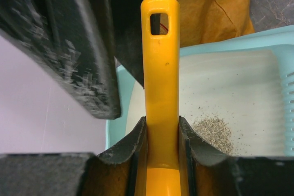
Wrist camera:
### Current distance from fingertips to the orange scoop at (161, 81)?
Roughly 51 mm.

